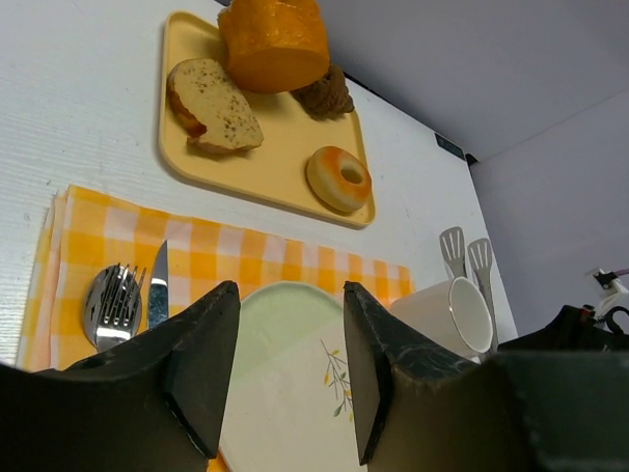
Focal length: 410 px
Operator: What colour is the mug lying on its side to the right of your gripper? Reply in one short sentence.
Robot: The mug is white.
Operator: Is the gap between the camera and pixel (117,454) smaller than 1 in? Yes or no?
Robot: no
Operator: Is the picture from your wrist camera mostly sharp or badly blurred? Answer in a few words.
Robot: Mostly sharp
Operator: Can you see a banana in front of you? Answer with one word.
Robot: No
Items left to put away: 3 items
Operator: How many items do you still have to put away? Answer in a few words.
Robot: 3 items
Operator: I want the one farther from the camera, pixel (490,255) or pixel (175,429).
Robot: pixel (490,255)
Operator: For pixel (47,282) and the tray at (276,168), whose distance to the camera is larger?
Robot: the tray at (276,168)
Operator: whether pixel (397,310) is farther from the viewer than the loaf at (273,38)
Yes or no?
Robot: yes
